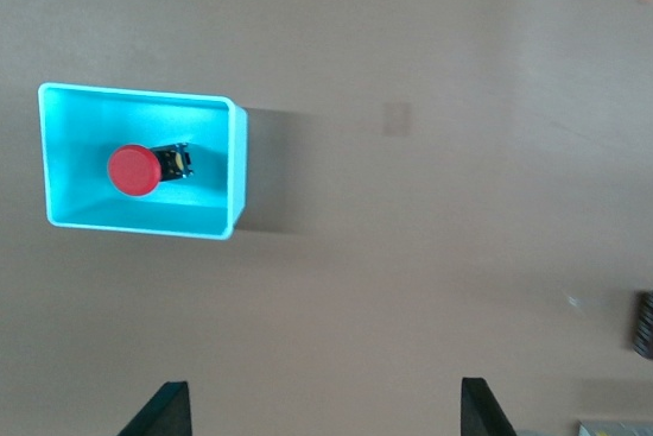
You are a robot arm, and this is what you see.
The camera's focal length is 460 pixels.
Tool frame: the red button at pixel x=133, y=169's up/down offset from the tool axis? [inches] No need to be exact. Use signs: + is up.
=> 3
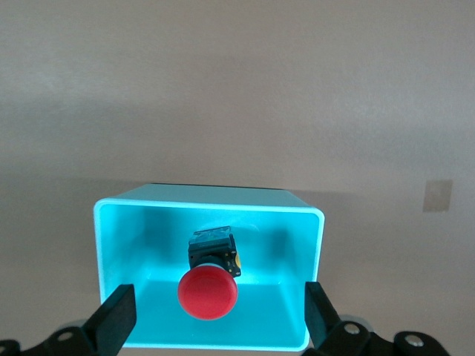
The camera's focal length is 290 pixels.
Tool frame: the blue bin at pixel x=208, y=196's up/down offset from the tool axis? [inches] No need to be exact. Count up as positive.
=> 2
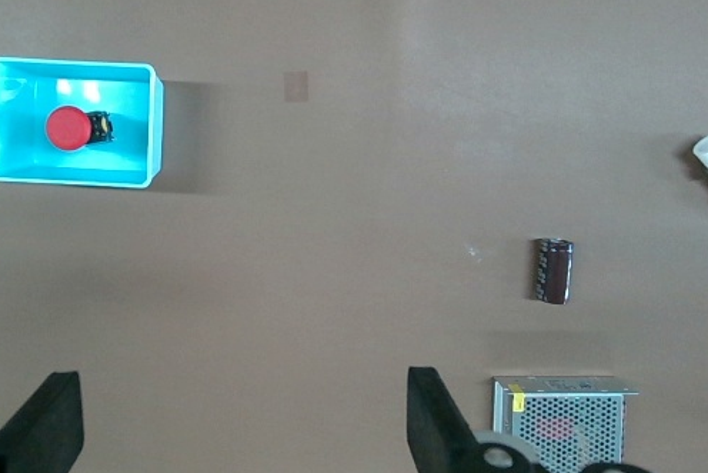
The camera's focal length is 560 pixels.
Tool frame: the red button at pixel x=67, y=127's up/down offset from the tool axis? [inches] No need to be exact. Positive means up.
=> 3
